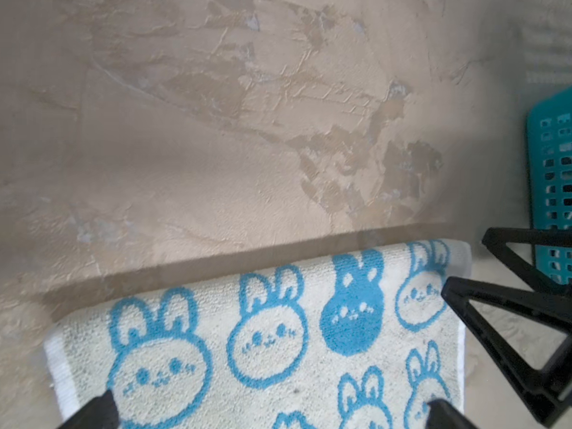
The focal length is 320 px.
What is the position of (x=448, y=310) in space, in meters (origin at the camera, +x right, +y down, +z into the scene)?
(0.124, 0.070, 0.251)

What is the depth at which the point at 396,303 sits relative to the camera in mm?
222

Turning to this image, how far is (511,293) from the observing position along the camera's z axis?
0.178 m

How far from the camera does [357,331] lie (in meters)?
0.207

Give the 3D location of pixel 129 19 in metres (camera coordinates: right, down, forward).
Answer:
(-0.073, -0.084, 0.151)

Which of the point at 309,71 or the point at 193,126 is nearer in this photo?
the point at 193,126

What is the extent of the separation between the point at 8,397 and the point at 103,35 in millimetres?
150

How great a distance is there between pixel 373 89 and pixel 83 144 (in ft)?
0.577

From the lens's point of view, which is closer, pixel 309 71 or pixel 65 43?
pixel 65 43

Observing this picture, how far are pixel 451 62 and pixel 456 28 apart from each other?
2.7 centimetres

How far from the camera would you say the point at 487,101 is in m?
0.284

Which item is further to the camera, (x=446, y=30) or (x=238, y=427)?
(x=446, y=30)

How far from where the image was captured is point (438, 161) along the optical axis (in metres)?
0.253

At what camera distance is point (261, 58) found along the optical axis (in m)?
0.183

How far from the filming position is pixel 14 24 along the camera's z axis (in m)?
0.129

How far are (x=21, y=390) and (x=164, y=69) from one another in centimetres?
14.7

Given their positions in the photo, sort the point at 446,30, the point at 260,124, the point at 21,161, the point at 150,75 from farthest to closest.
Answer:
the point at 446,30 → the point at 260,124 → the point at 150,75 → the point at 21,161

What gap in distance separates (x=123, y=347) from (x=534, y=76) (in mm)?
396

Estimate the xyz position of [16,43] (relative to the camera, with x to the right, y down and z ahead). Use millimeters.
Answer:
(-110, -65, 130)

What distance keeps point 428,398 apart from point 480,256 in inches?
4.61

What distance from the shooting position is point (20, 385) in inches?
4.92

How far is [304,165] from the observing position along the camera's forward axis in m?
0.195

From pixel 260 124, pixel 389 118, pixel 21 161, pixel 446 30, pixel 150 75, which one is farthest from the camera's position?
pixel 446 30
